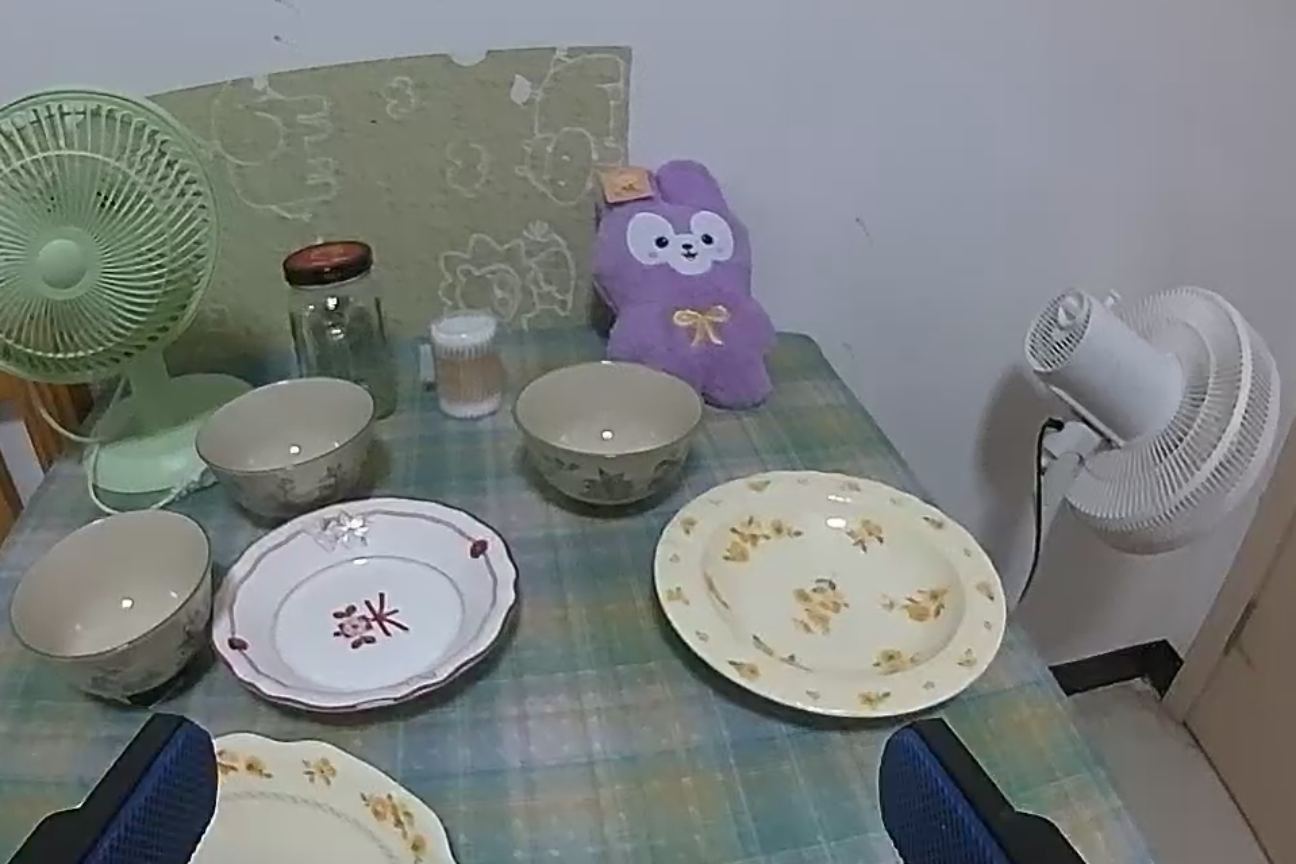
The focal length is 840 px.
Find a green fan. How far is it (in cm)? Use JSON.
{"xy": [66, 225], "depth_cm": 45.1}
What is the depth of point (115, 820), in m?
0.083
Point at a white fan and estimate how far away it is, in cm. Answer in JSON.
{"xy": [1170, 384], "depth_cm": 64.1}
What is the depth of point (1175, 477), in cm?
61.9
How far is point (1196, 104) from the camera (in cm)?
66.6
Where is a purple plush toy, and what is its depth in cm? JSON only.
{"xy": [675, 268], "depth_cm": 64.9}
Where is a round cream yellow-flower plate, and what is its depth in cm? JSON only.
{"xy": [825, 591], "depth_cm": 48.4}
